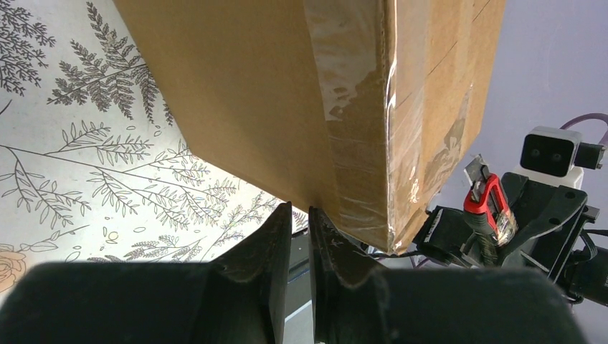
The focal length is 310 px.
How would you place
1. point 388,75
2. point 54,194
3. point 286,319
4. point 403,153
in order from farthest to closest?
point 286,319, point 54,194, point 403,153, point 388,75

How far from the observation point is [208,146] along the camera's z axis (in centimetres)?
18.9

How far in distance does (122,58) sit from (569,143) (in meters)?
0.370

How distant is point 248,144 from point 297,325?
1.185 ft

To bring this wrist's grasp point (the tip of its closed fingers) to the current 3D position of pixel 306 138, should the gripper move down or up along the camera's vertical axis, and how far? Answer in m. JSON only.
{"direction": "up", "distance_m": 0.032}

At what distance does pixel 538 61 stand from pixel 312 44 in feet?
2.492

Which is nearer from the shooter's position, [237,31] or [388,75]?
[388,75]

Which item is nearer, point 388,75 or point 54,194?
point 388,75

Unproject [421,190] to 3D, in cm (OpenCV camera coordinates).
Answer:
(4.8, 0.6, 12.6)

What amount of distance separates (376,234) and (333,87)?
0.060 m

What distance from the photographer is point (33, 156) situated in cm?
15.6

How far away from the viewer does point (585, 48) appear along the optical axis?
0.588 meters

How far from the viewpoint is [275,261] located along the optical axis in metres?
0.082

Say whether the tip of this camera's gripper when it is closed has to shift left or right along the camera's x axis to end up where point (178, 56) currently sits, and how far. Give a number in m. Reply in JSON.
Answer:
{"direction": "left", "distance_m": 0.059}

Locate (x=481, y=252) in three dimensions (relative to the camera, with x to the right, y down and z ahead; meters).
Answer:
(0.148, 0.065, 0.258)

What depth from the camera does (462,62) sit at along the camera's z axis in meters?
0.116

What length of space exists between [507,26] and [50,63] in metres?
0.806

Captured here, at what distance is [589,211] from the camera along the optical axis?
275 millimetres

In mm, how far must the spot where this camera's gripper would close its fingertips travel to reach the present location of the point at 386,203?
54

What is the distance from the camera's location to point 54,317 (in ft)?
0.099

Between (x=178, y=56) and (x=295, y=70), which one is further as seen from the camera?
(x=178, y=56)

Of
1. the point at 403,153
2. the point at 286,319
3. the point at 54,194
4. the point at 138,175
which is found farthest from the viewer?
the point at 286,319

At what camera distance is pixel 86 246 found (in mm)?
189

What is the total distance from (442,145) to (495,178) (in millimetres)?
90

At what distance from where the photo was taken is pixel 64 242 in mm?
179

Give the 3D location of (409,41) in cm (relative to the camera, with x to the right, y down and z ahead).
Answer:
(2.7, -3.5, 7.9)

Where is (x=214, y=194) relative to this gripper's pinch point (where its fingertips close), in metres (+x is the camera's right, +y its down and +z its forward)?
(-0.072, -0.003, 0.103)
